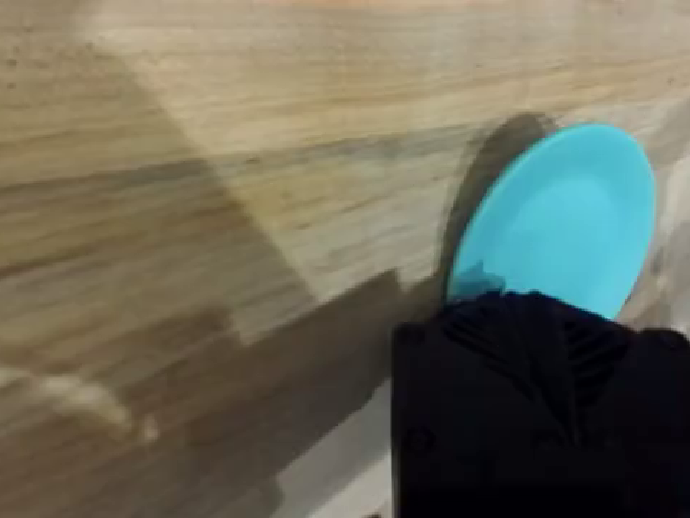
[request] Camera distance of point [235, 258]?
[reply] 12.7 cm
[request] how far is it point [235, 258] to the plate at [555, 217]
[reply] 14.8 cm
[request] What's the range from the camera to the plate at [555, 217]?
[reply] 21.8 cm
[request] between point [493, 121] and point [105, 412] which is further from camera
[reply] point [493, 121]
